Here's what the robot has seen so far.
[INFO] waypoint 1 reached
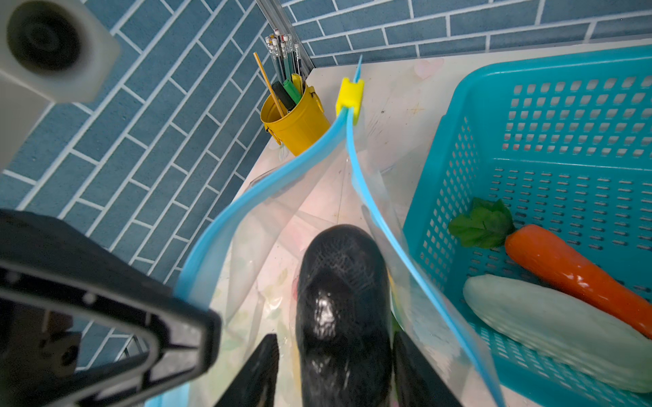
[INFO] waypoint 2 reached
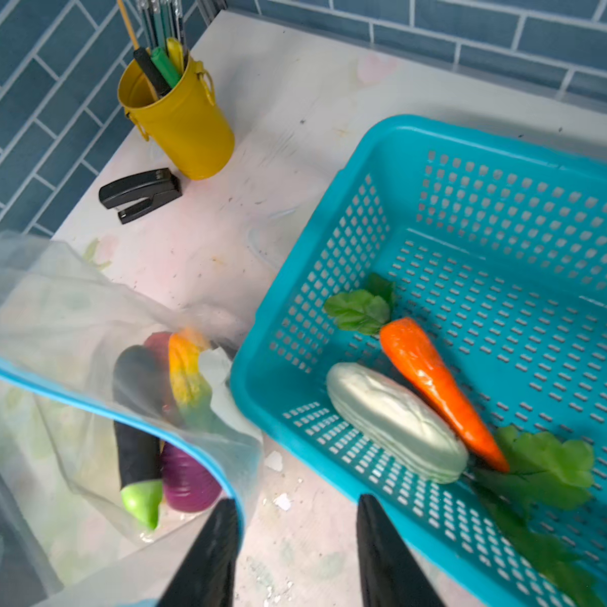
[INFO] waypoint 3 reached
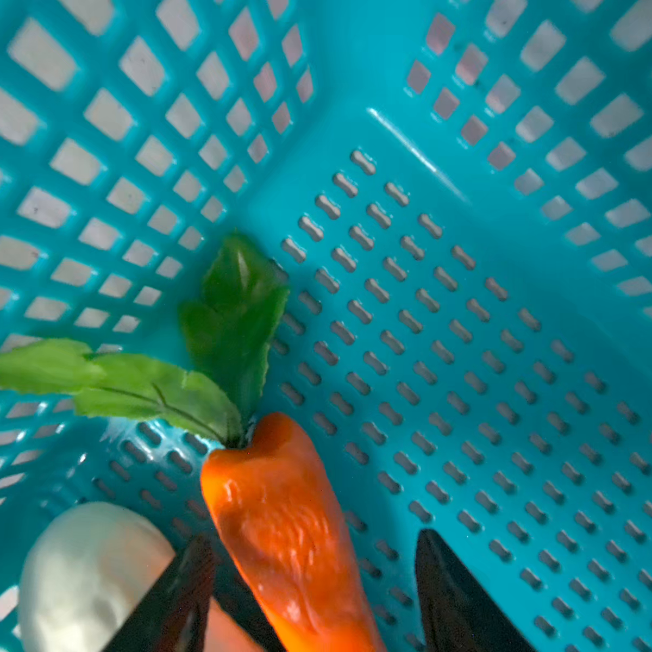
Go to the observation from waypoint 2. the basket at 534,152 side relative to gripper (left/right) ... Right.
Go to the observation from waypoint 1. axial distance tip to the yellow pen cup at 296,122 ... 34.1 centimeters.
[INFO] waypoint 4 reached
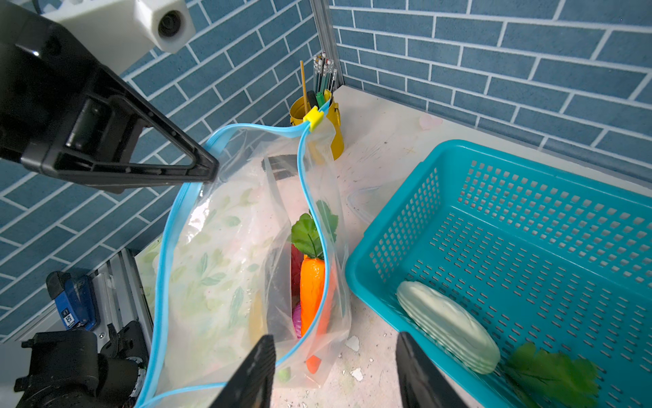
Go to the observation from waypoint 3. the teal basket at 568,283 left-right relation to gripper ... Right.
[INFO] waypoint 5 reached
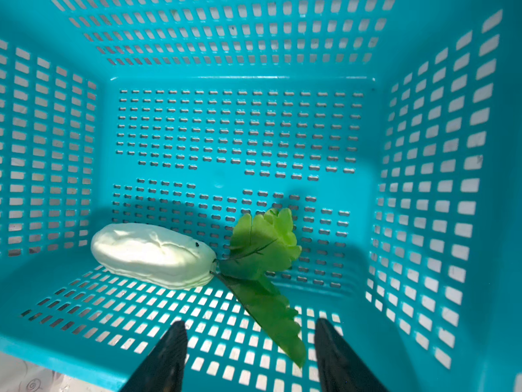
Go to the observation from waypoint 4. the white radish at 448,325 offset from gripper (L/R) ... Right by 14.3 centimeters.
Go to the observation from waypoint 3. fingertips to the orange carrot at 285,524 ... 1.0 centimeters.
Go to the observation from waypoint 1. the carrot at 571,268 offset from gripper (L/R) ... Right by 21.4 centimeters.
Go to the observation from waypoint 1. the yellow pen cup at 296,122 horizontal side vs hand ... Left.
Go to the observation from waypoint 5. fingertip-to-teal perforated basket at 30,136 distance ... 24.2 centimeters.
